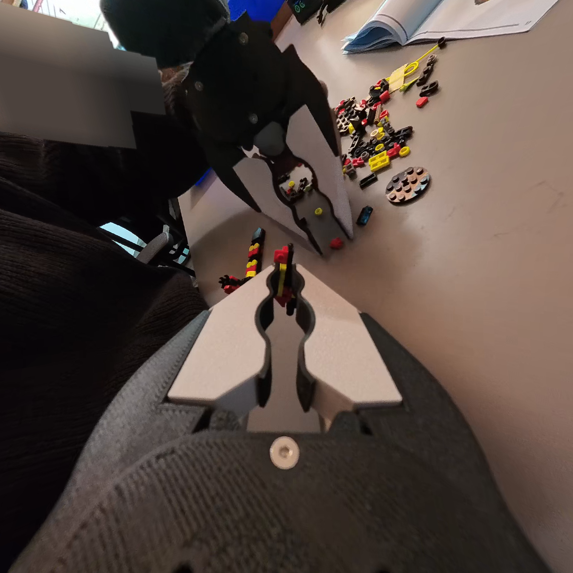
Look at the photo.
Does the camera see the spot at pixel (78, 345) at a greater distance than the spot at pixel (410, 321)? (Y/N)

Y

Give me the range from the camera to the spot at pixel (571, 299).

~0.108 m

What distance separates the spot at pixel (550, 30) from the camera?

~0.163 m

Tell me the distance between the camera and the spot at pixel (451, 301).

~0.139 m

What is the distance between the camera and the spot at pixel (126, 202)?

~0.349 m

